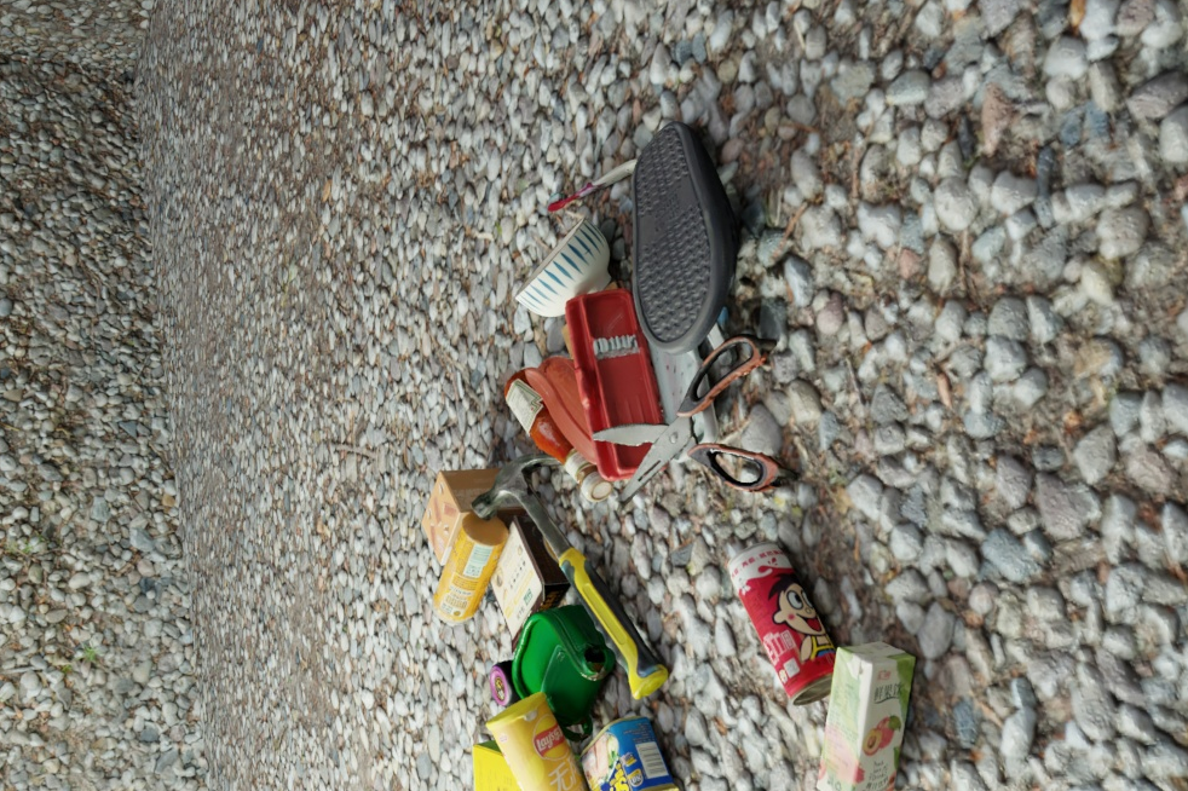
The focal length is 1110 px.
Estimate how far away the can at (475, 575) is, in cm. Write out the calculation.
Edges: (491, 517), (450, 623)
True size across the line of sight ≈ 13.9 cm
Size in pixels = √((491 - 450)² + (623 - 517)²) = 114 px
Depth = focal length × true size / size in pixels = 1110 × 13.9 / 114 = 135.3 cm
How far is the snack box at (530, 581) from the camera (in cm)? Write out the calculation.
Edges: (511, 515), (561, 601)
True size across the line of sight ≈ 11.8 cm
Size in pixels = √((561 - 511)² + (601 - 515)²) = 99 px
Depth = focal length × true size / size in pixels = 1110 × 11.8 / 99 = 132.3 cm
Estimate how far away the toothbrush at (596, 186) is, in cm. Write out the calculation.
Edges: (547, 212), (635, 164)
True size across the line of sight ≈ 11.1 cm
Size in pixels = √((635 - 547)² + (212 - 164)²) = 100 px
Depth = focal length × true size / size in pixels = 1110 × 11.1 / 100 = 123.2 cm
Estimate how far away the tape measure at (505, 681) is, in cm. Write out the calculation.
Edges: (498, 662), (508, 706)
True size across the line of sight ≈ 5.6 cm
Size in pixels = √((508 - 498)² + (706 - 662)²) = 45 px
Depth = focal length × true size / size in pixels = 1110 × 5.6 / 45 = 138.1 cm
